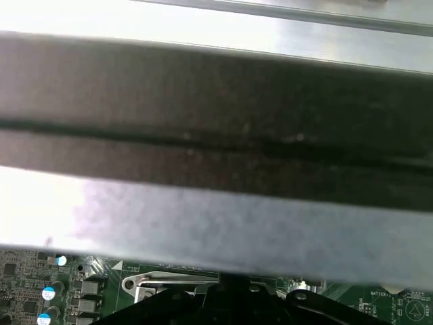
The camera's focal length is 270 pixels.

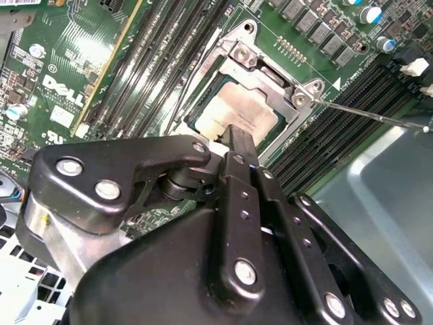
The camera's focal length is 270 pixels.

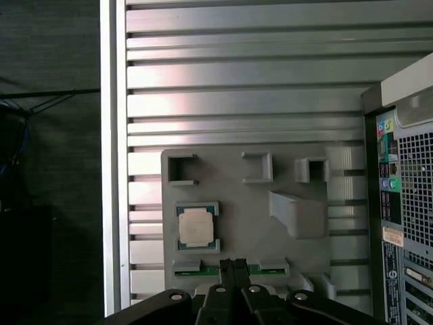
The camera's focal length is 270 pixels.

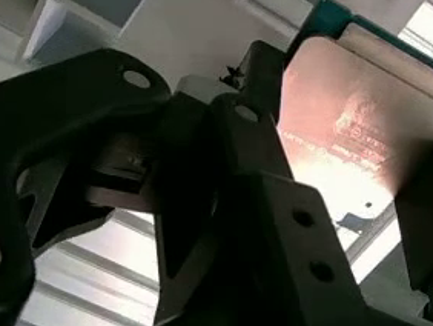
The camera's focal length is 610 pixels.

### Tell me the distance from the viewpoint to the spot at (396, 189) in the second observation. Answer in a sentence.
Looking through the camera, the spot at (396, 189) in the second observation is about 16.4 centimeters away.

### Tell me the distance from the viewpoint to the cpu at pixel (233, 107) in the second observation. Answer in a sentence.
Looking through the camera, the cpu at pixel (233, 107) in the second observation is about 16.7 centimeters away.

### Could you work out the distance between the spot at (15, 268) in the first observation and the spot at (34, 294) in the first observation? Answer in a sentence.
The straight-line distance between the spot at (15, 268) in the first observation and the spot at (34, 294) in the first observation is 1.9 centimeters.

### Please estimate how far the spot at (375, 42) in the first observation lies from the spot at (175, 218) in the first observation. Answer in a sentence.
The actual distance between the spot at (375, 42) in the first observation and the spot at (175, 218) in the first observation is close to 23.0 centimeters.

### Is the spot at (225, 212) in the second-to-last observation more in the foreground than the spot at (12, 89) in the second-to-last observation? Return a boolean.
True

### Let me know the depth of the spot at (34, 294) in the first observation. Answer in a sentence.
The estimated depth of the spot at (34, 294) in the first observation from the camera is 16.3 centimeters.

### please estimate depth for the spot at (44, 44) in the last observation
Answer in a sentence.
The z-distance from the camera to the spot at (44, 44) in the last observation is 27.7 centimeters.

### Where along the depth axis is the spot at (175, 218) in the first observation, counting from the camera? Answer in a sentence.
The spot at (175, 218) in the first observation has a depth from the camera of 5.2 centimeters.

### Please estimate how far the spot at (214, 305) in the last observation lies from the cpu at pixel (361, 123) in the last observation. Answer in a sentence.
The cpu at pixel (361, 123) in the last observation lies at a distance from the spot at (214, 305) in the last observation of about 7.7 centimeters.

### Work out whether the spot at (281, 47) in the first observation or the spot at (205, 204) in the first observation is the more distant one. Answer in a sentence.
In terms of distance to the camera, between the spot at (281, 47) in the first observation and the spot at (205, 204) in the first observation the larger belongs to the spot at (281, 47) in the first observation.

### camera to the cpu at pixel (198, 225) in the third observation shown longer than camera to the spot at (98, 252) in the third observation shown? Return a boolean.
False

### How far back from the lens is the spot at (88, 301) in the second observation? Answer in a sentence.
The spot at (88, 301) in the second observation is at a depth of 4.8 centimeters.

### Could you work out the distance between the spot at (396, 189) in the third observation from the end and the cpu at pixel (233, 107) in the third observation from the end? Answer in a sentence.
A straight line from the spot at (396, 189) in the third observation from the end to the cpu at pixel (233, 107) in the third observation from the end would be 11.2 centimeters long.

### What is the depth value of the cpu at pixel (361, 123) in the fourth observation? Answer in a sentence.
The cpu at pixel (361, 123) in the fourth observation is at a depth of 14.2 centimeters.

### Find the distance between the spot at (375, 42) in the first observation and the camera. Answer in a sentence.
The depth at the spot at (375, 42) in the first observation is 20.7 centimeters.

